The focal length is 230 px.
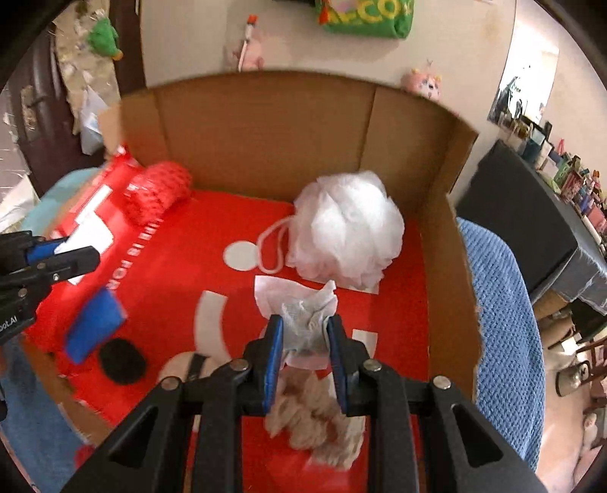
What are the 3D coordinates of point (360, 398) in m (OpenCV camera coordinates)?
(0.019, 0.046, 0.067)

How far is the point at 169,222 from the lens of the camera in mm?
215

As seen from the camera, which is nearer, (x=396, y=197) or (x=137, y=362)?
(x=137, y=362)

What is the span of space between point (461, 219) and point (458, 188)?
37.05 inches

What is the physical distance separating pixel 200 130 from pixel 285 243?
0.467 ft

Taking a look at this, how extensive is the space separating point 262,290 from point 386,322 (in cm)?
9.8

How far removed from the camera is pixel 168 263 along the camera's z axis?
7.29 inches

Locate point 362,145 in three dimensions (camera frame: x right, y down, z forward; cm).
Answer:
(4.8, -9.7, 17.1)

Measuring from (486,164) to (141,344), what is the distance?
1.263 metres

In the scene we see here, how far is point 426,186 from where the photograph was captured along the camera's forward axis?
179mm

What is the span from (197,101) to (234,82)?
4.3 cm

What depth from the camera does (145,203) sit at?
19.1 cm

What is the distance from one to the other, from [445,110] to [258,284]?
0.606 feet

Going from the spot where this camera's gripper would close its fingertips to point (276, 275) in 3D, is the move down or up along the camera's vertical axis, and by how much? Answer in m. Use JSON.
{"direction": "up", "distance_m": 0.026}

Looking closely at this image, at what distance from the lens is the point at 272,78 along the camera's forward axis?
13.7 centimetres

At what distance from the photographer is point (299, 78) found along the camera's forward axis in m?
0.134

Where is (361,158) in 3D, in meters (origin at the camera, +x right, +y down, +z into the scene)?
(0.049, -0.089, 0.179)

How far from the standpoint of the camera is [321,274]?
0.171 m

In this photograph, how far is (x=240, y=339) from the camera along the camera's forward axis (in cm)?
15.4

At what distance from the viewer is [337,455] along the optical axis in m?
0.093

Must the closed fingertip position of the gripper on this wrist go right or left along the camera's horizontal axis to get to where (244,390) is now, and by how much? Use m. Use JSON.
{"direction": "left", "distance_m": 0.021}

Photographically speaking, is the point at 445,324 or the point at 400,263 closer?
the point at 445,324

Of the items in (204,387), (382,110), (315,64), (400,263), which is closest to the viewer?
(204,387)

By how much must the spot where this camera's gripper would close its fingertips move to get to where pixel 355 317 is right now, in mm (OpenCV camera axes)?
(38, 5, 43)

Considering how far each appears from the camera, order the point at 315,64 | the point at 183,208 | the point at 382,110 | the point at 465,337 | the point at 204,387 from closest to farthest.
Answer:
the point at 204,387 < the point at 465,337 < the point at 382,110 < the point at 183,208 < the point at 315,64

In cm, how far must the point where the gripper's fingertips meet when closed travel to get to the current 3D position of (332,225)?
6.6

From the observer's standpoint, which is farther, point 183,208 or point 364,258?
point 183,208
